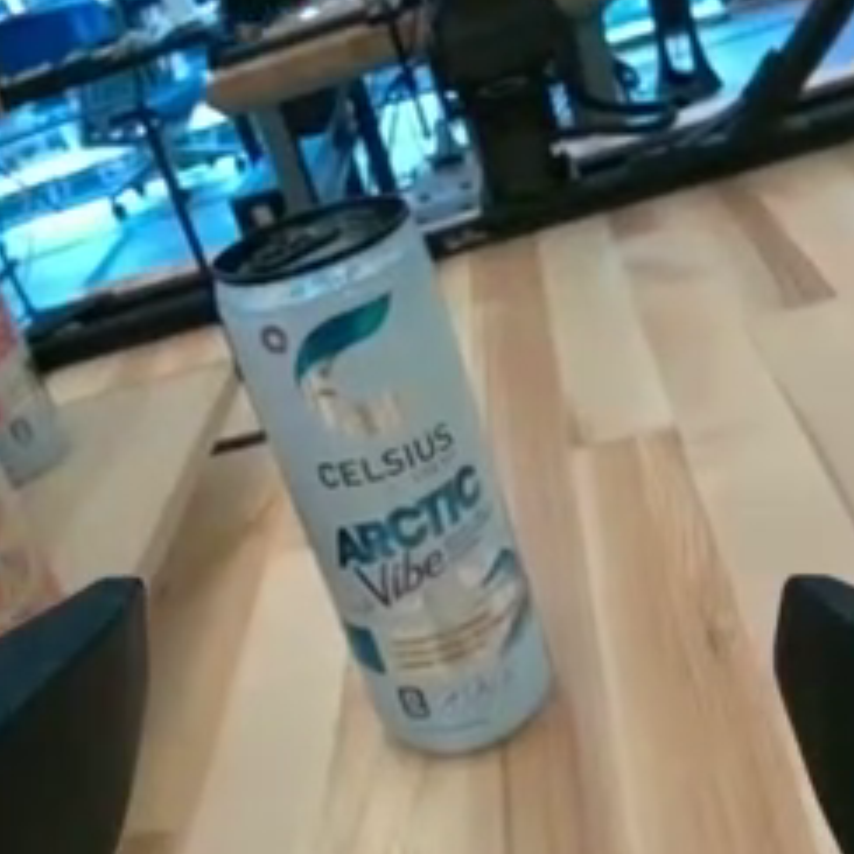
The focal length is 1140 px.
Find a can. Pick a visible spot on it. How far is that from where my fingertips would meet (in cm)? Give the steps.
Where the fingertips would meet: pixel (461, 629), depth ≈ 11.0 cm
Can: pixel (460, 614), depth ≈ 30.6 cm
Forward = object depth - fingertip depth = 30.6 - 11.0 = 19.6 cm
Right of the fingertips ≈ 1.8 cm
Down from the fingertips ≈ 3.0 cm
Distance = sqrt(forward^2 + right^2 + down^2) = sqrt(19.6^2 + 1.8^2 + 3.0^2) = 19.9 cm
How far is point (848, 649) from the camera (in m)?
0.093
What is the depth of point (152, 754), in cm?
37.9
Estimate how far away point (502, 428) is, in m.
0.500
